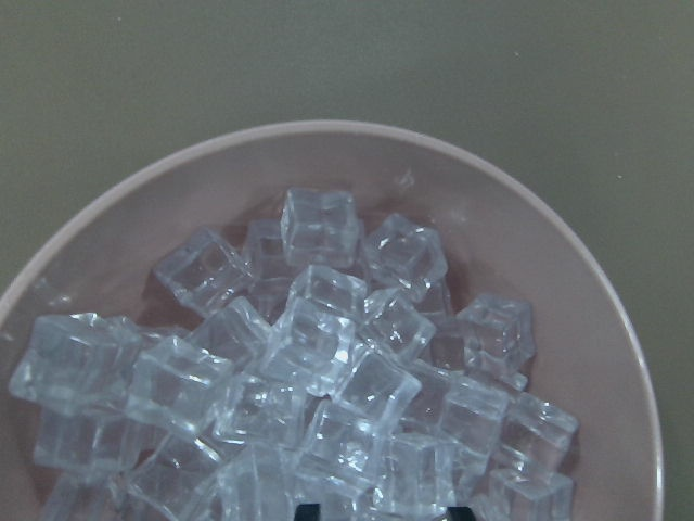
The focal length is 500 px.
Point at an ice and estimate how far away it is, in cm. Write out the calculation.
Location: (203, 271)
Edges: (175, 298), (233, 249)
Apparent size = sqrt((233 - 175)^2 + (298 - 249)^2) = 76 px
Real size: about 2.7 cm
Distance = focal length * real size / apparent size = 500 * 2.7 / 76 = 17.8 cm
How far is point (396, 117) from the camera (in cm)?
26.0
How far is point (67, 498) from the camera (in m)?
0.15
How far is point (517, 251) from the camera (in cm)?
17.9
